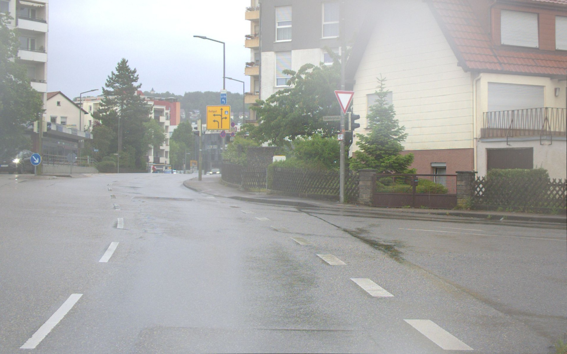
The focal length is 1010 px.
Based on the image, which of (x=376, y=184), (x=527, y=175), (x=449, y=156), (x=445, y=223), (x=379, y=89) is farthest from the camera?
(x=379, y=89)

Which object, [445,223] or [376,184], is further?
[376,184]

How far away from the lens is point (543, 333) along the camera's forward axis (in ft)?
29.6

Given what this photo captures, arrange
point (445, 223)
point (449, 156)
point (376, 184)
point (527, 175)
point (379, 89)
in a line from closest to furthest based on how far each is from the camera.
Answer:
point (445, 223), point (527, 175), point (376, 184), point (449, 156), point (379, 89)

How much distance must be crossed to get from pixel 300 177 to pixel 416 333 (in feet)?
84.4

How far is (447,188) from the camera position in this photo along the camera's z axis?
104ft

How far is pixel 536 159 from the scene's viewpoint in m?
30.8

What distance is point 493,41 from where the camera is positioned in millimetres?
33521

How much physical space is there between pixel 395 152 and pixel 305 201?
3.32 metres

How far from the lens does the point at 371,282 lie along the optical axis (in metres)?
12.3

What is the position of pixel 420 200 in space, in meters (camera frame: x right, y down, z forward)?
(4.13, 0.81, 30.04)

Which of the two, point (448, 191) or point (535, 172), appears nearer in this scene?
point (535, 172)

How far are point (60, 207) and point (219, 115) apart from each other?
37040 millimetres

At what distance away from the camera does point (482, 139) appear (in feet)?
107

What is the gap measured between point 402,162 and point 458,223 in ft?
27.6

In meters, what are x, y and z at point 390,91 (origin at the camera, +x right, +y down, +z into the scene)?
(3.51, -2.63, 32.51)

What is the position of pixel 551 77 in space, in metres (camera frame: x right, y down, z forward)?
(8.98, -3.19, 33.70)

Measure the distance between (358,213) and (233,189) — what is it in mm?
13037

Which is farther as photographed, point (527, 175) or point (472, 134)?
point (472, 134)

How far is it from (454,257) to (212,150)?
47.6m

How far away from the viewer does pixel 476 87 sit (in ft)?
108

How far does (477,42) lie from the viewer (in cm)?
3317

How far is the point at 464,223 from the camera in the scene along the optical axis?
2356 centimetres
